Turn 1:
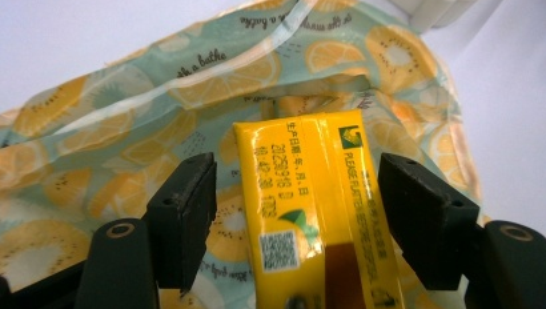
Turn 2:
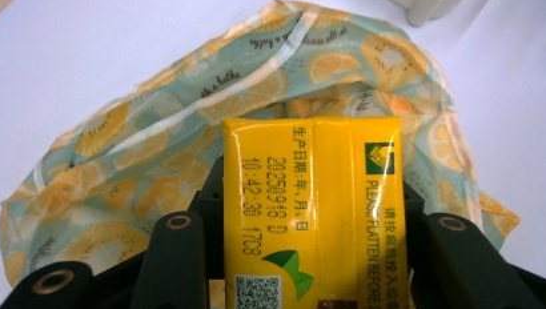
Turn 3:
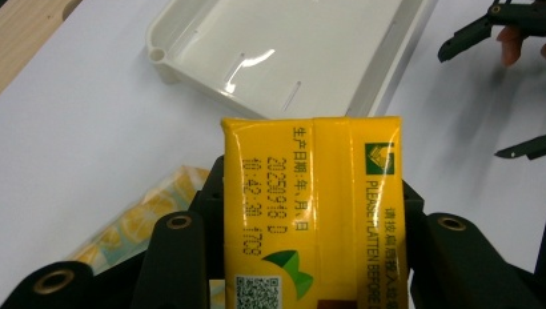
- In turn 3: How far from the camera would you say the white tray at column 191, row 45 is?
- Around 29.5 centimetres
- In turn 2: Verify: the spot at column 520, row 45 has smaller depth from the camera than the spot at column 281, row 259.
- No
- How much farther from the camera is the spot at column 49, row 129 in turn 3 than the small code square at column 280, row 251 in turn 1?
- 18.3 centimetres
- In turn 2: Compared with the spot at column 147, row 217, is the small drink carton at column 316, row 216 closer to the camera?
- Yes
